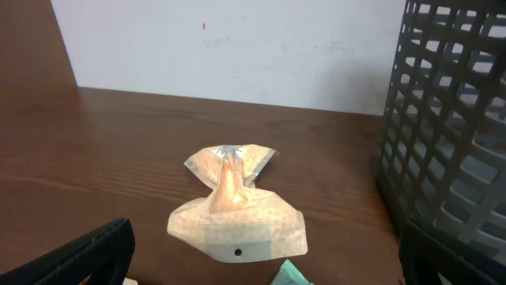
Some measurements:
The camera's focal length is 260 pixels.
Prompt: Robot, how far forward along the gripper's axis is the twisted cream packet located at (241, 225) from your fingertips?
A) 58 mm B) 12 mm C) 127 mm D) 26 mm
Response: C

Prompt: Align with the twisted cream packet located at (241, 225): left or right?
A) right B) left
Response: B

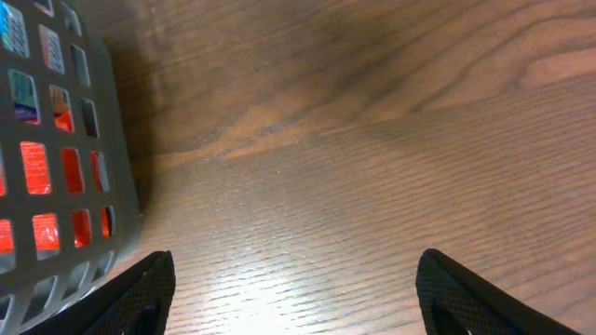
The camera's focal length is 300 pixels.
Prompt: Robot, how far forward along the gripper's axis is the basket located at (69, 205) from your fingertips?
A) 63 mm B) 25 mm C) 39 mm
Response: A

Prompt: Align with the basket located at (69, 205): left or right?
A) right B) left
Response: B

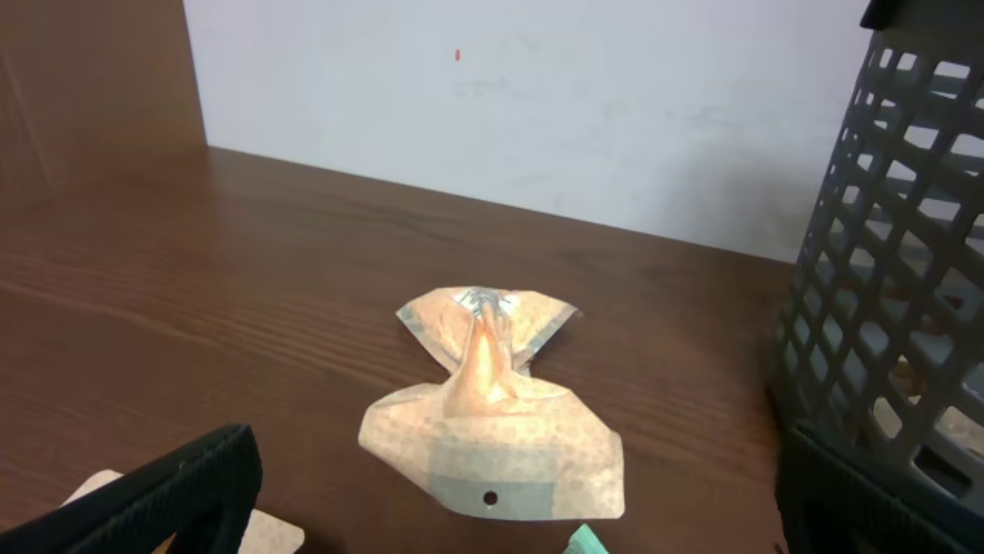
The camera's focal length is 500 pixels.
Prompt: Robot, how far forward along the gripper's axis is the twisted cream packet located at (494, 437) from your fingertips?
A) 212 mm B) 128 mm
Response: B

